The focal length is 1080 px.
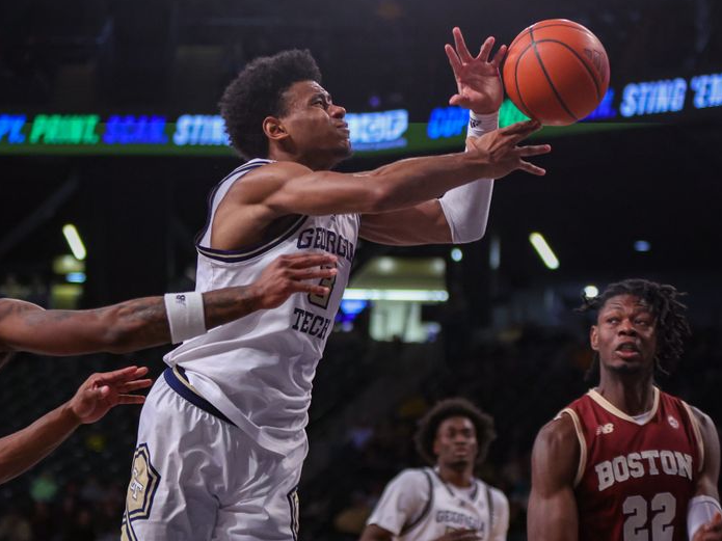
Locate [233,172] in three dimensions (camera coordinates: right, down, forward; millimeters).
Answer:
(-441, -337, 3736)

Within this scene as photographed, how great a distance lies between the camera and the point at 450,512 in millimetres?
6294

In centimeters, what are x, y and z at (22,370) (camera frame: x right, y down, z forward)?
(-524, 154, 1679)

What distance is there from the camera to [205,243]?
11.9 feet

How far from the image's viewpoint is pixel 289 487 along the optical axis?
3.51 metres

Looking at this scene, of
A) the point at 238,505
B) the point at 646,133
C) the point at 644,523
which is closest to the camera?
the point at 238,505

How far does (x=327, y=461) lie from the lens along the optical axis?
51.4 feet

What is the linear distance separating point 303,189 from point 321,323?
1.55 ft

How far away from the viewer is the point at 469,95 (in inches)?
150

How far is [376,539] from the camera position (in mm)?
6048

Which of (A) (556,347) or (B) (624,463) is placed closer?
(B) (624,463)

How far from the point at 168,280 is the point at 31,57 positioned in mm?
4122

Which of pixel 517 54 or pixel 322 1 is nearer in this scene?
pixel 517 54

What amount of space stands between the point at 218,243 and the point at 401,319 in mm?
24687

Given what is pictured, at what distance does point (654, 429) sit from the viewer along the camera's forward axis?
4.60m

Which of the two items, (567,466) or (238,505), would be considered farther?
(567,466)

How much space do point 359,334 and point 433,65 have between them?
564cm

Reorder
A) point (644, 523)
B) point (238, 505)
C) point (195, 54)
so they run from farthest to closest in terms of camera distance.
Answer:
point (195, 54), point (644, 523), point (238, 505)

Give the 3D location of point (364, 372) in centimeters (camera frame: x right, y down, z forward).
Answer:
(5, 161, 1713)

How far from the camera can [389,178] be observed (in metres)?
3.38

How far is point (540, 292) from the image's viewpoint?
2719cm

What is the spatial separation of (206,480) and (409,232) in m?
1.29

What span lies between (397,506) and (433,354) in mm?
11686
